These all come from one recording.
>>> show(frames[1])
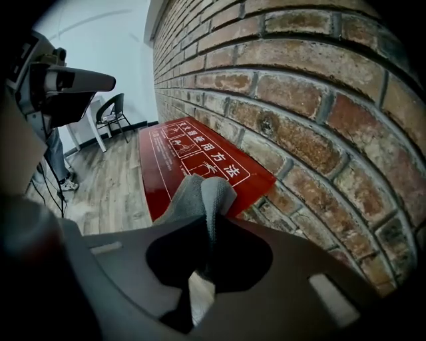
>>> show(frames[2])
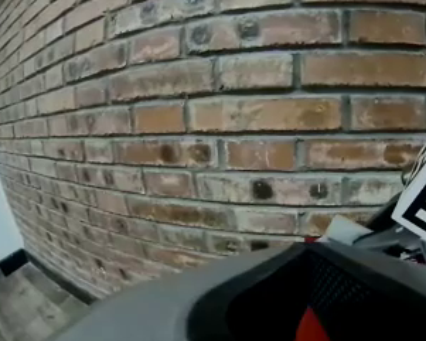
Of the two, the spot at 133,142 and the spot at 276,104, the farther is the spot at 133,142.
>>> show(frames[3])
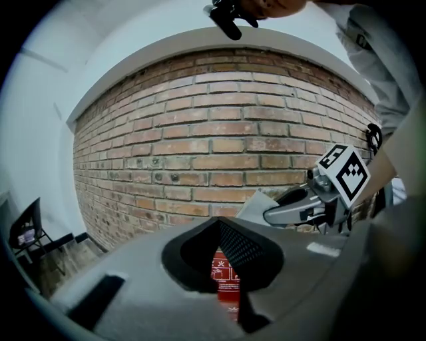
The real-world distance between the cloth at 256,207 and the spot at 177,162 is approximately 12.0 in.
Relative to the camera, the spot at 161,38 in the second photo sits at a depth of 13.2 in.
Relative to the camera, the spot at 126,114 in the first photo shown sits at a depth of 52.0 in.
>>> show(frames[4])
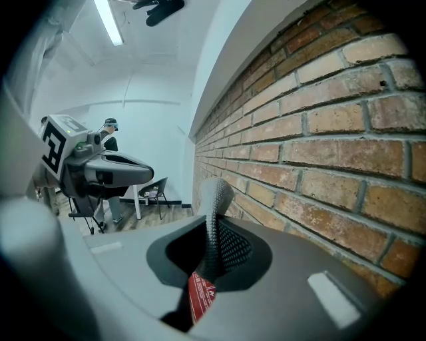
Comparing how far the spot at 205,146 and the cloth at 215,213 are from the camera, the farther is the spot at 205,146.
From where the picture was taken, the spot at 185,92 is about 70.8 in away.
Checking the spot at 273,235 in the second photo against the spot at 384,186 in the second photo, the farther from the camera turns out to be the spot at 273,235 in the second photo.
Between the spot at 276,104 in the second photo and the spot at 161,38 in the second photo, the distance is 8.8 in.
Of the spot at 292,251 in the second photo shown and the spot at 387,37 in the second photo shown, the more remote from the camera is the spot at 387,37 in the second photo shown.
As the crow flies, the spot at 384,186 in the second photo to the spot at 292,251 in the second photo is 9.9 in.
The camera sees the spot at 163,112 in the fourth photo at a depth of 68.8 in.
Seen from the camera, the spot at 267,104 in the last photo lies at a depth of 9.8 in.
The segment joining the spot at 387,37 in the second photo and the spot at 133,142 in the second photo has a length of 17.9 in.
